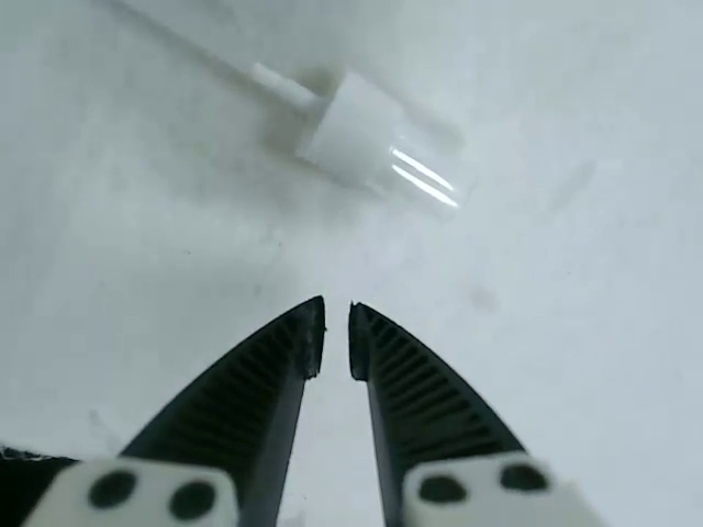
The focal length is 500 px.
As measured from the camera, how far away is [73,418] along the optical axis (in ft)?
0.604

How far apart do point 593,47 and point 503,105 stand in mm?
26

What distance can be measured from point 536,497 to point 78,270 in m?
0.142

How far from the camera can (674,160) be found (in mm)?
146

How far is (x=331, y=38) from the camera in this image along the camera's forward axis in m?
0.127

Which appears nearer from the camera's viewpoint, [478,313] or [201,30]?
[201,30]

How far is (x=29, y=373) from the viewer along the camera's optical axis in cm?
17.3

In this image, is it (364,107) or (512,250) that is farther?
(512,250)

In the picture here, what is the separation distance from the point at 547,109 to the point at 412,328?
8.0 centimetres

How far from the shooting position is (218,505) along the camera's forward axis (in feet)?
0.222

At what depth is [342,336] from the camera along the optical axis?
17.2 cm

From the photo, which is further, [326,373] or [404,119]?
[326,373]

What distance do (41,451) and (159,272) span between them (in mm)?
97

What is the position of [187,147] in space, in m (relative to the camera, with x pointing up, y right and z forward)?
(0.030, -0.044, 0.139)

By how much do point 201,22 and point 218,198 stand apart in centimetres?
4.7

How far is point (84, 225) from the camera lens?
0.487ft

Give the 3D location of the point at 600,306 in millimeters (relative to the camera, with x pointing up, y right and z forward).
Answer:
(-17, 86, 170)

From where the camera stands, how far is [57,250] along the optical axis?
15.2cm

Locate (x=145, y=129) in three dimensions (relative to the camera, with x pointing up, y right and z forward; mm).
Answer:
(35, -54, 136)

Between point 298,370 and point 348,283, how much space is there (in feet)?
0.176

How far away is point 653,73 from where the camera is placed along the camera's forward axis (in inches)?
5.27
